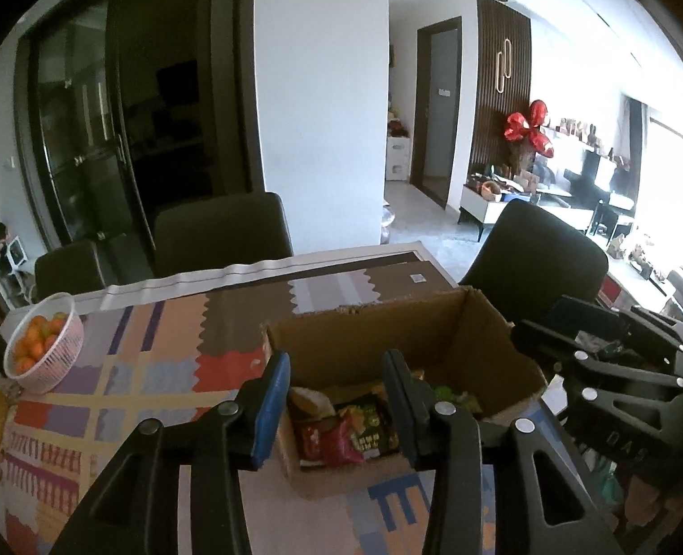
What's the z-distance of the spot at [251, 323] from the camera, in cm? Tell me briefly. 45.1 cm.
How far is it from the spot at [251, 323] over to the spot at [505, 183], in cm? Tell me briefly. About 236.1 cm.
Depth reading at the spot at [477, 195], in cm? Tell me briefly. It's about 206.6 cm away.
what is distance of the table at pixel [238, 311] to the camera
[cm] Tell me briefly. Approximately 47.5 cm.
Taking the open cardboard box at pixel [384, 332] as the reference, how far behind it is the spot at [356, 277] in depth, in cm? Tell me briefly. Looks like 26.6 cm.
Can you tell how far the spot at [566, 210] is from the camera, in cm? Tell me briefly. It's roughly 209.4 cm from the lens.
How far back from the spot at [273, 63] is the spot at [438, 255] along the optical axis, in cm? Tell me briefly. Looks like 113.5 cm.
